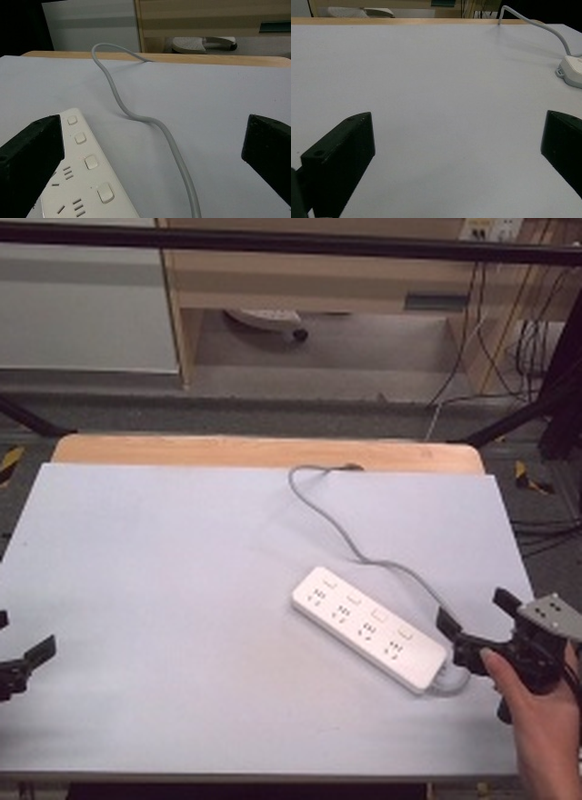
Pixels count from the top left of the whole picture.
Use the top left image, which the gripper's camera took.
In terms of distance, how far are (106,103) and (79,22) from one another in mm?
1390

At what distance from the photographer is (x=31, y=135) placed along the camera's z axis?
0.071m

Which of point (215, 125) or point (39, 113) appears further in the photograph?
point (39, 113)

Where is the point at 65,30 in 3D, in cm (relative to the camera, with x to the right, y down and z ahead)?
(-64.6, -63.2, 154.6)

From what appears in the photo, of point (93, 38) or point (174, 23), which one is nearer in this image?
point (174, 23)

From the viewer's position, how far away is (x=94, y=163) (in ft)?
0.662

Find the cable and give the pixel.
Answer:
[142,119]

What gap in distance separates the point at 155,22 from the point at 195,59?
40.21 inches

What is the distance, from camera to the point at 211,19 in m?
1.264

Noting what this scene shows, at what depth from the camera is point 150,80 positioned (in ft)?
1.262

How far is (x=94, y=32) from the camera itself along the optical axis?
1506 mm

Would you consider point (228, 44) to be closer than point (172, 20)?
No

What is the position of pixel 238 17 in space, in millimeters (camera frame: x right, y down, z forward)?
(563, -554, 1223)

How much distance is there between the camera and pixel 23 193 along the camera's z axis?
0.063 metres

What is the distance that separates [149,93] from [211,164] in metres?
0.169

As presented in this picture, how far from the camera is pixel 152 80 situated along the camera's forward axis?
38.4cm

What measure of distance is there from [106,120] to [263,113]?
0.730ft

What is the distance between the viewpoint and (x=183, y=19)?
1310 mm

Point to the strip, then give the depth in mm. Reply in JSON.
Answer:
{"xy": [83, 182], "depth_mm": 185}
